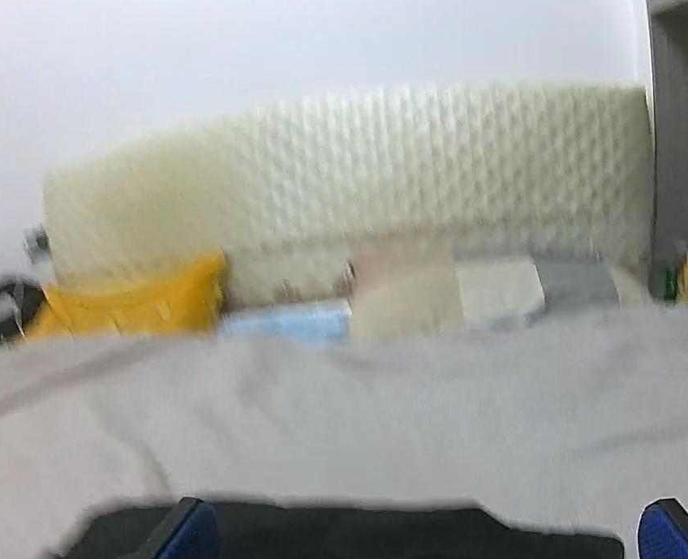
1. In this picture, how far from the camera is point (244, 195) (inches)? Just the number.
50.6
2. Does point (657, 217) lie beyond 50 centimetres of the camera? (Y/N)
Y
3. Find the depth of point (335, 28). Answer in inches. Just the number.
48.0
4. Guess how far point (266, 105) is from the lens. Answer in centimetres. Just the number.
127.8
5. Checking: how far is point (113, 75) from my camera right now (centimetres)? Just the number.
132.6
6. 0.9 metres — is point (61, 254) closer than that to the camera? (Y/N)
N
